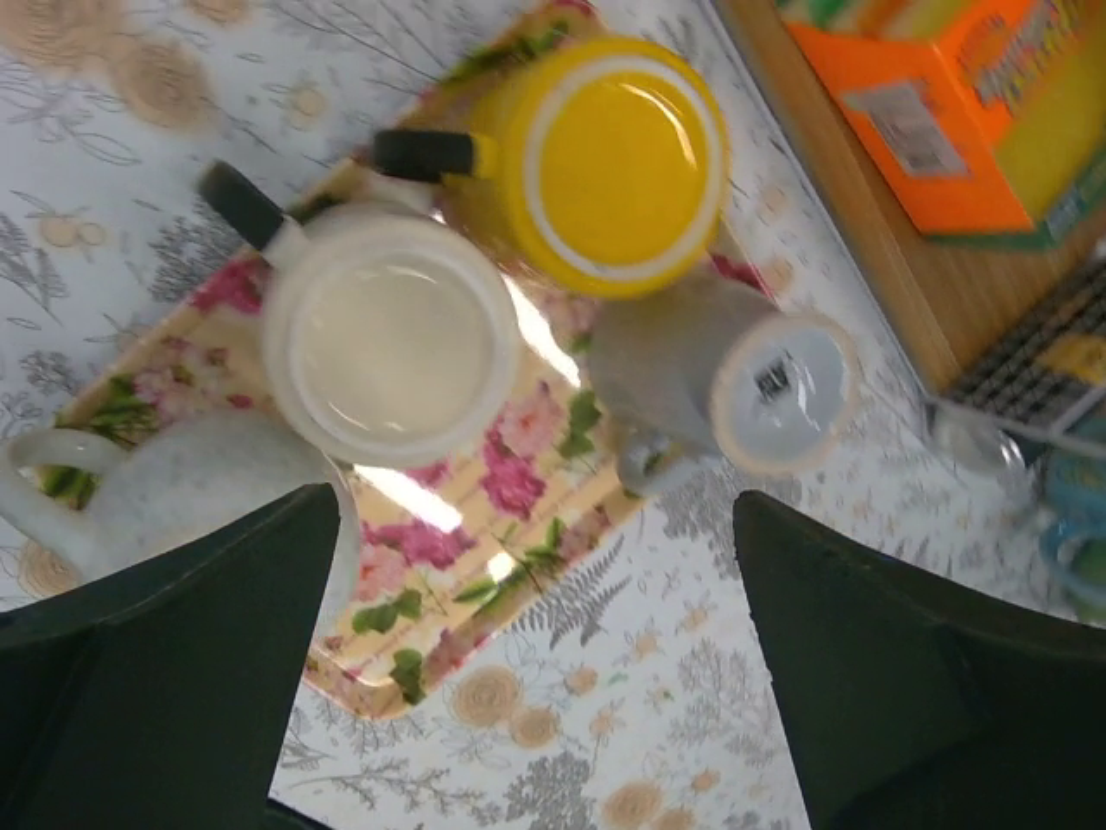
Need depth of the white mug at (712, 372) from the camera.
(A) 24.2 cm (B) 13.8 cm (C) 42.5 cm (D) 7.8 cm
(A) 24.2 cm
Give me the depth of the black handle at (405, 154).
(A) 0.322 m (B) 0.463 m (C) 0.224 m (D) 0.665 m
(C) 0.224 m
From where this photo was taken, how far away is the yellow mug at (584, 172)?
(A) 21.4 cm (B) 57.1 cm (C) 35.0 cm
(A) 21.4 cm
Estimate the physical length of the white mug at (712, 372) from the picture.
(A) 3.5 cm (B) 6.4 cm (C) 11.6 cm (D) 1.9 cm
(C) 11.6 cm
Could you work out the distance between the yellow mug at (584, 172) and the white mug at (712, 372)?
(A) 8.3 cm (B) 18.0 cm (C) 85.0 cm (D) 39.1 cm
(A) 8.3 cm
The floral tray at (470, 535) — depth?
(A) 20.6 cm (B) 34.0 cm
(B) 34.0 cm
